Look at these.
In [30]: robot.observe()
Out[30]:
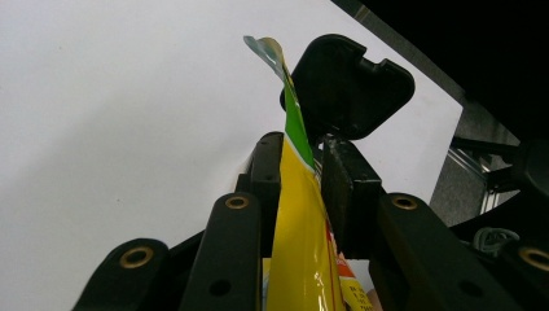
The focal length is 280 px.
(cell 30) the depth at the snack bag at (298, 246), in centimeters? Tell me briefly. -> Looks like 8.1cm.
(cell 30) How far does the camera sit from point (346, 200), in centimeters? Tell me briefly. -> Somewhere near 8.0cm.
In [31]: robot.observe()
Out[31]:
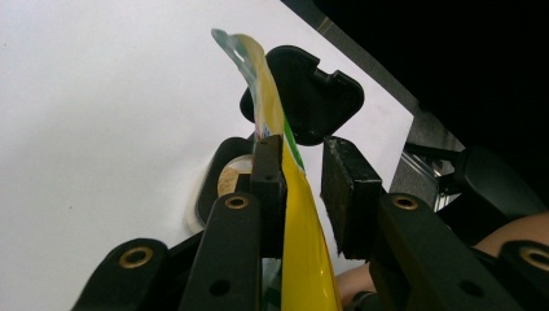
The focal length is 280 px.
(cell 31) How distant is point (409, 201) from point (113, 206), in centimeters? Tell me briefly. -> Best guess: 24.4cm.
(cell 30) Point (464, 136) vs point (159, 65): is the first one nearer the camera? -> nope
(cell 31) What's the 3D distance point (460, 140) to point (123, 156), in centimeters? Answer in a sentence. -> I get 141.8cm.
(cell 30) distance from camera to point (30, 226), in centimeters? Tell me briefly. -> Somewhere near 21.7cm.
